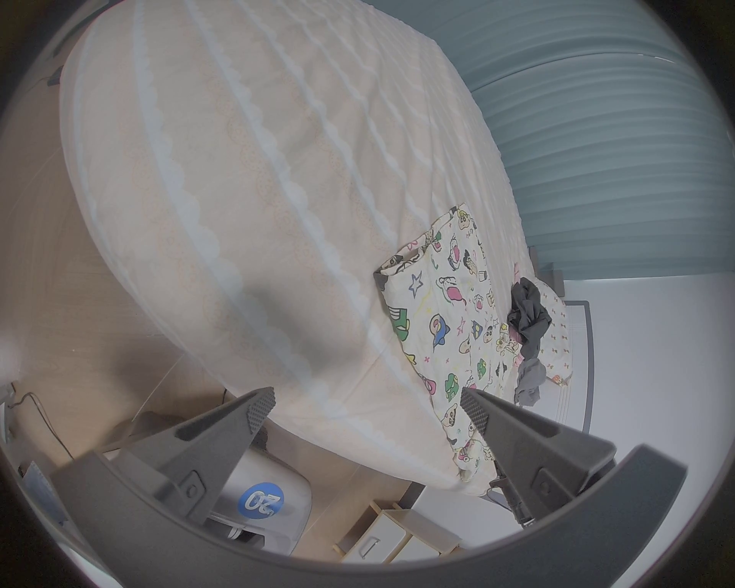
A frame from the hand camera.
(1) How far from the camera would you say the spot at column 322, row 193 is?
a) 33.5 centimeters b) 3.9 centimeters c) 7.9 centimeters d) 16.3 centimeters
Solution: d
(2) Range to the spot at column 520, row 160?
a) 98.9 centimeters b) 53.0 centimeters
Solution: a
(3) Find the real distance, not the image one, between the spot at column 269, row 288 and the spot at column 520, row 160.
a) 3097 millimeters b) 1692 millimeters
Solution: b
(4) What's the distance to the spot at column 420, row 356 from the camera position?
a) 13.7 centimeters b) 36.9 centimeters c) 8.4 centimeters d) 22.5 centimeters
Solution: d
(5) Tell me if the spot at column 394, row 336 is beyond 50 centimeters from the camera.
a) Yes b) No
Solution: b
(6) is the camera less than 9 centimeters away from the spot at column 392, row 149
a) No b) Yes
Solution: a
